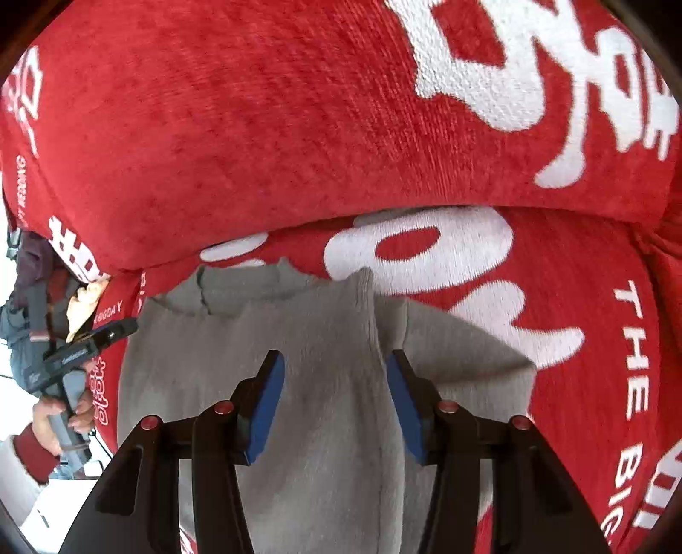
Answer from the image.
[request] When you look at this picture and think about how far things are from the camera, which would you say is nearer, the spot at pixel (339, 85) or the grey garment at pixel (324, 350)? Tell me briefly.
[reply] The spot at pixel (339, 85), by the look of it.
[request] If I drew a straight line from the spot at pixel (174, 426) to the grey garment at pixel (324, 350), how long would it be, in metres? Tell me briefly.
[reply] My estimate is 0.107 m.
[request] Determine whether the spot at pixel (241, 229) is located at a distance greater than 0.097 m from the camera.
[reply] Yes.
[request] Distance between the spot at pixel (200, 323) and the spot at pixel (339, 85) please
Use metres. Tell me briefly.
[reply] Looks like 0.246 m.
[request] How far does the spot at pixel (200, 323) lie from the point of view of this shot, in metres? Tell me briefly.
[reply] Close to 0.247 m.
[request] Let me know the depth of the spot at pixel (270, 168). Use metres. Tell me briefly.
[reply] 0.132 m or so.
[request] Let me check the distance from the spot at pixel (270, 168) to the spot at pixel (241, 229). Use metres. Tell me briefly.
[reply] Roughly 0.099 m in a straight line.
